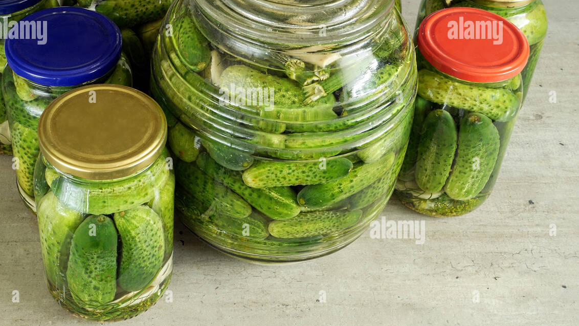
Question: Is the jar with red lid at [461, 109] out past 40 centimeters from the camera? Format: JSON
Answer: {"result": true}

Question: Depth of the spot at pixel [476, 239] from the viewer? (in cm) Format: JSON
Answer: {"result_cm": 97.8}

Question: How far away from the viewer does the blue lid at [63, 46] sit? (in cm) Format: JSON
Answer: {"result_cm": 86.6}

